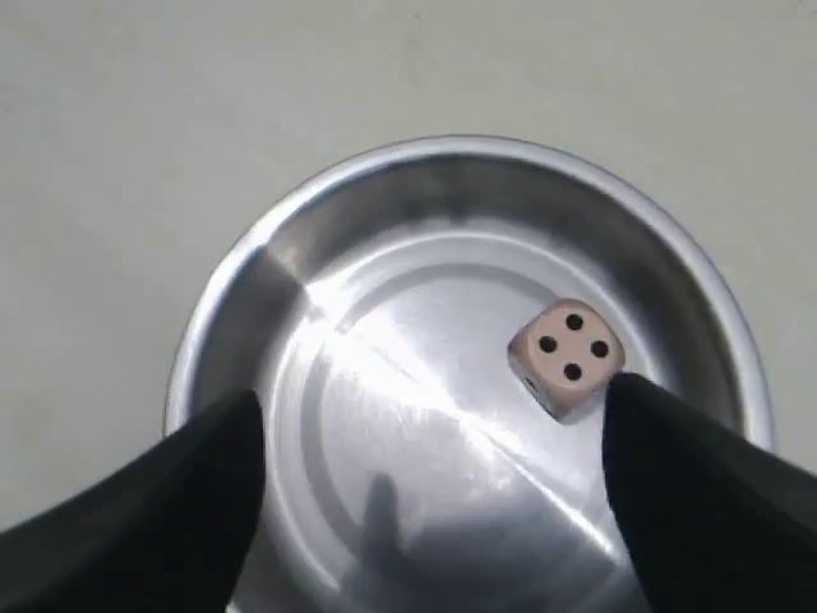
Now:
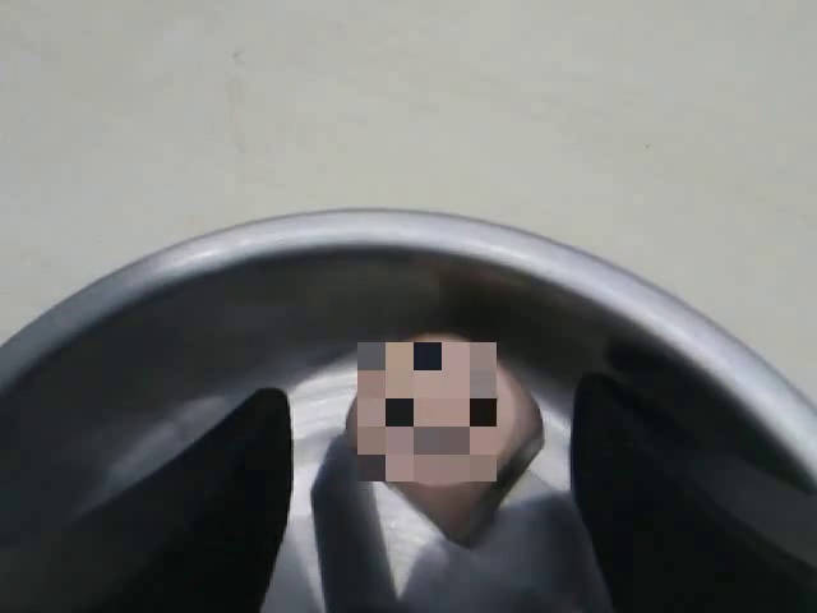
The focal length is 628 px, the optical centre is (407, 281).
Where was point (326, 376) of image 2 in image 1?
[459, 233]
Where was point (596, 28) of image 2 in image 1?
[668, 43]
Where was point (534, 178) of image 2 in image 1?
[605, 137]
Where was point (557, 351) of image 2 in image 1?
[599, 236]
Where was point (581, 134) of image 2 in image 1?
[641, 114]
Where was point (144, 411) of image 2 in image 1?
[360, 231]
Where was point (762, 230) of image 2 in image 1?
[738, 194]
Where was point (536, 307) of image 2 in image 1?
[595, 208]
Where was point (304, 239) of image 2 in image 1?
[476, 150]
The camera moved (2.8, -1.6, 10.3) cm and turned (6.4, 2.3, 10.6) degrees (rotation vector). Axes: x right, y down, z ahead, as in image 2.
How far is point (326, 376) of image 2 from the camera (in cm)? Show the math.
In image 1: (459, 233)
Lens distortion: small
Without the rotation = (459, 233) rotated by (-6.4, -2.3, -10.6) degrees = (430, 297)
Shift in x = 430 - 326 = 104 px
Pixels from centre = 430 - 407 = 23 px
Depth = (focal length * move right - pixels from centre * move ahead) / shift = (628 * 2.8 - 23 * 10.3) / 104 = (1758.4 - 236.9) / 104 = 1521.5 / 104 = 14.6 cm
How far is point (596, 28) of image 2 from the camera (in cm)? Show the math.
In image 1: (668, 43)
Lens distortion: small
Without the rotation = (668, 43) rotated by (-6.4, -2.3, -10.6) degrees = (591, 84)
Shift in y = 84 - 28 = 56 px
Pixels from centre = 84 - 281 = -197 px
Depth = (focal length * move down - pixels from centre * move ahead) / shift = (628 * (-1.6) - (-197) * 10.3) / 56 = (-1004.8 - (-2029.1)) / 56 = 1024.3 / 56 = 18.3 cm
